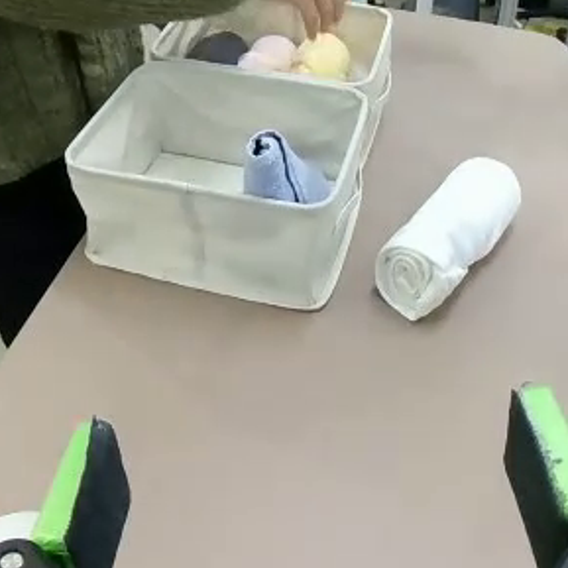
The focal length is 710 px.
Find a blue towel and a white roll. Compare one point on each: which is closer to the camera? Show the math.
Blue towel: pixel (274, 175), depth ≈ 64.5 cm
White roll: pixel (462, 221), depth ≈ 71.0 cm
Comparison: 64.5 < 71.0
Closer: blue towel
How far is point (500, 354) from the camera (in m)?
0.67
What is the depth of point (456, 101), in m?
1.01
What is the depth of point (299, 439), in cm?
61.6
